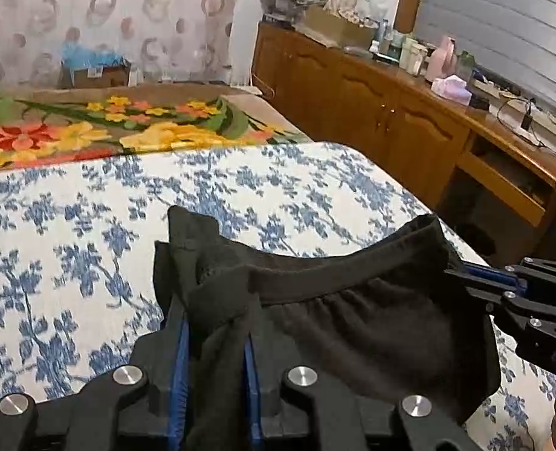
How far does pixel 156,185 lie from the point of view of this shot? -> It's roughly 35.7 centimeters from the lens.
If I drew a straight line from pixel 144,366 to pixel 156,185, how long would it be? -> roughly 30.3 centimeters
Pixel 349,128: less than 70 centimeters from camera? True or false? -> False
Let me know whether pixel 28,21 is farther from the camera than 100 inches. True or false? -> False
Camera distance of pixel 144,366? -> It's roughly 7.8 centimeters from the lens.
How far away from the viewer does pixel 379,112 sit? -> About 151.2 centimeters from the camera.
